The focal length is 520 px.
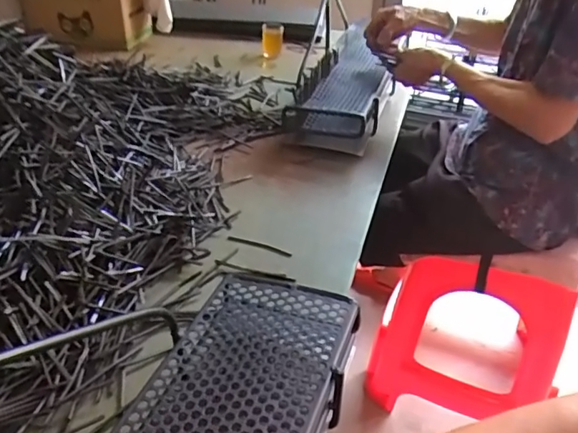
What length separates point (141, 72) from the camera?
42.70 inches

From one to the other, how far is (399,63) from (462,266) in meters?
0.400

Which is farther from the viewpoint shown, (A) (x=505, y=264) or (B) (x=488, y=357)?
(B) (x=488, y=357)

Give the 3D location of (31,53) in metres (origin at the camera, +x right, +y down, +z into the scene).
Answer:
(-0.371, -0.234, 0.748)

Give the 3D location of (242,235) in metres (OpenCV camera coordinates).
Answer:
(-0.065, 0.027, 0.731)

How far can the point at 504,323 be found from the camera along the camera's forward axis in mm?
1419

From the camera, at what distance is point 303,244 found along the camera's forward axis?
0.721 metres

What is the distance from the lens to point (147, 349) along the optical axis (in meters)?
0.561

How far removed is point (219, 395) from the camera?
421 millimetres

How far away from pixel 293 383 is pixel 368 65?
75.0cm

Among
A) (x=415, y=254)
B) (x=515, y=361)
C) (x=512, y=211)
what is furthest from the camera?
(x=515, y=361)

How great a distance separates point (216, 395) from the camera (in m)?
0.421

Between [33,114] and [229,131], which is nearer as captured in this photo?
[33,114]

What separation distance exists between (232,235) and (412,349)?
0.567 m

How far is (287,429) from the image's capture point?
1.273ft

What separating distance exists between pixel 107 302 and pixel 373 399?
0.819 meters

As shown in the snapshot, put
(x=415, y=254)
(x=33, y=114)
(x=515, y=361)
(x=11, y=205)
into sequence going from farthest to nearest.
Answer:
(x=515, y=361) > (x=415, y=254) > (x=33, y=114) > (x=11, y=205)

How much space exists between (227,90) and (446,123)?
19.81 inches

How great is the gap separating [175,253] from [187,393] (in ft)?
0.913

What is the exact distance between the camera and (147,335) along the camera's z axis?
0.572 metres

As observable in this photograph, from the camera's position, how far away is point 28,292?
1.787 feet

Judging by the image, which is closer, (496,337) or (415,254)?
(415,254)

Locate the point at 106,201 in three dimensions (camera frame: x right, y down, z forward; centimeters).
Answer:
(-23.9, -1.9, 68.1)
